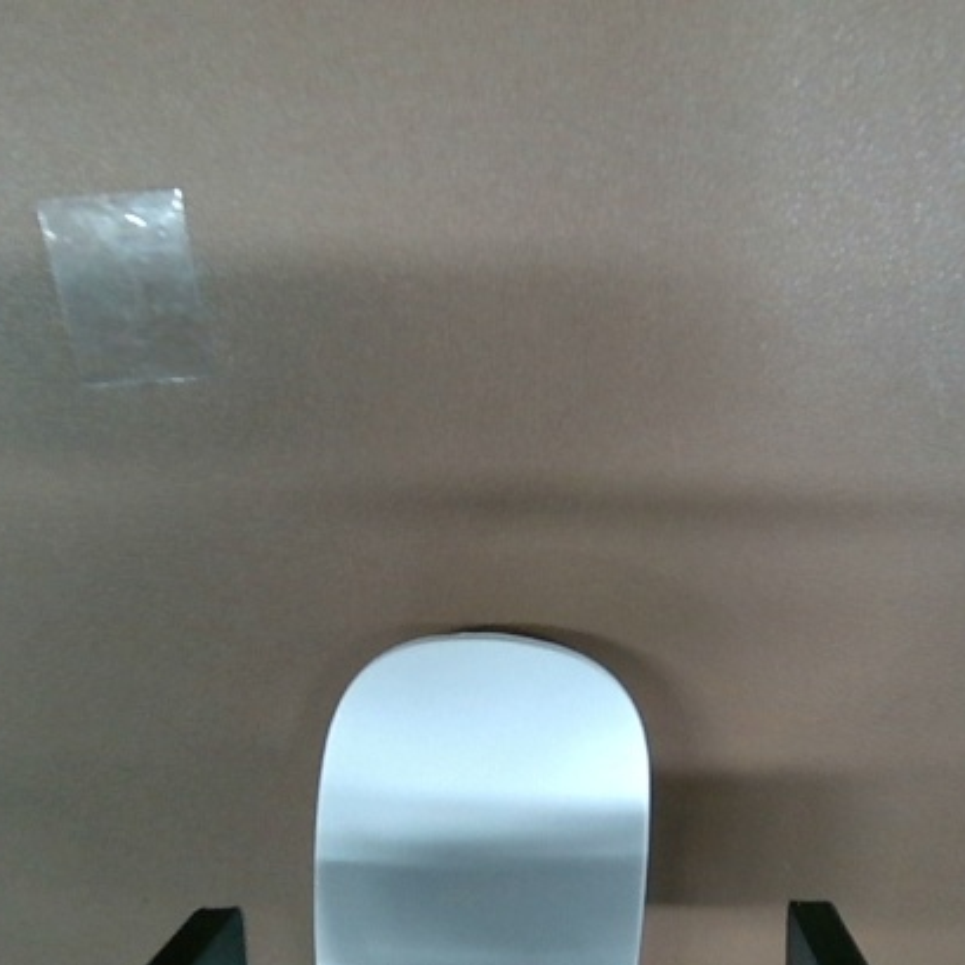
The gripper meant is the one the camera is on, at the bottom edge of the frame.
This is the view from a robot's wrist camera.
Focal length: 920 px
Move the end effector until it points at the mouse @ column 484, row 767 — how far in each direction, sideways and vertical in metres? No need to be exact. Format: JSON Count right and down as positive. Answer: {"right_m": -0.01, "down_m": -0.03}
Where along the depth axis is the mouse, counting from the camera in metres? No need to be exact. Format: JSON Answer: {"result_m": 0.16}
